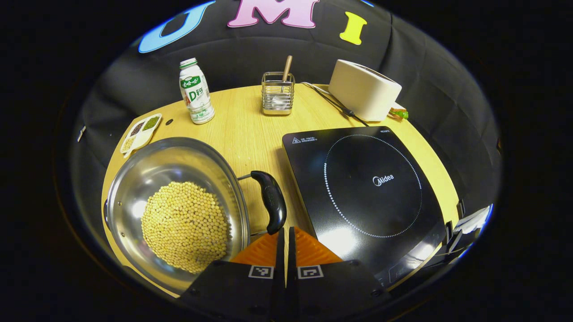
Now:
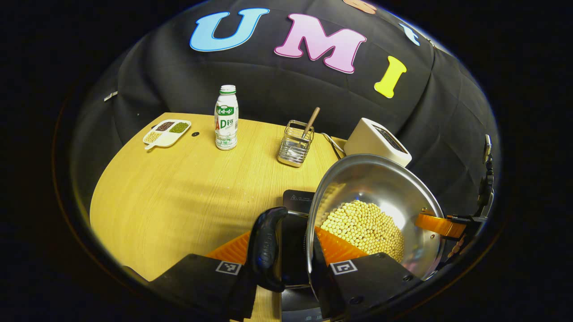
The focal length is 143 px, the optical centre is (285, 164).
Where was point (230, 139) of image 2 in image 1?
[206, 109]
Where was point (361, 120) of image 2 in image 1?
[338, 61]
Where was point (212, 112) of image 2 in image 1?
[179, 94]
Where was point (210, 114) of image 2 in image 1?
[178, 99]
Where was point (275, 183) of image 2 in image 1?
[268, 136]
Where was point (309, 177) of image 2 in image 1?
[303, 121]
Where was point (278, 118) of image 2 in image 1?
[251, 82]
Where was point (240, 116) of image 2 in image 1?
[210, 88]
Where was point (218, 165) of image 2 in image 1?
[201, 138]
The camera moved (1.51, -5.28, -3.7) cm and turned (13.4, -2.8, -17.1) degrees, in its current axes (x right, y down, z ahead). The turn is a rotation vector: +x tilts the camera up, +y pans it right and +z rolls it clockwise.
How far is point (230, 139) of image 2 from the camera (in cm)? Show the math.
In image 1: (206, 109)
Lens distortion: too large to triangulate
Depth ≈ 37.1 cm
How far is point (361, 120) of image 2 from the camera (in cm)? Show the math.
In image 1: (338, 61)
Lens distortion: too large to triangulate
Depth ≈ 42.2 cm
